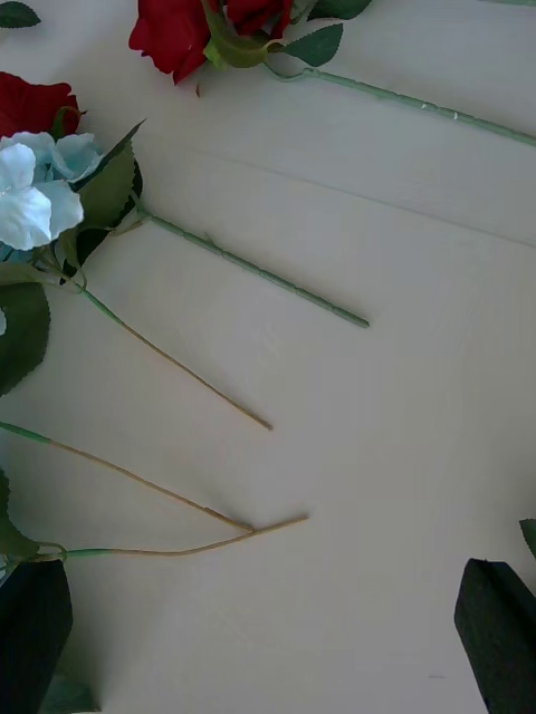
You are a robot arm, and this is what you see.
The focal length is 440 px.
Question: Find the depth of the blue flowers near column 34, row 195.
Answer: It's 257 mm away.

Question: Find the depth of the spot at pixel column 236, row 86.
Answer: Depth: 367 mm.

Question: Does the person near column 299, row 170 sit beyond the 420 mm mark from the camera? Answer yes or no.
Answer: There isn't a person in this view.

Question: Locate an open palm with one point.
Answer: I don't see any open palm in this image.

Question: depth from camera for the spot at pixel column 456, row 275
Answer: Depth: 337 mm.

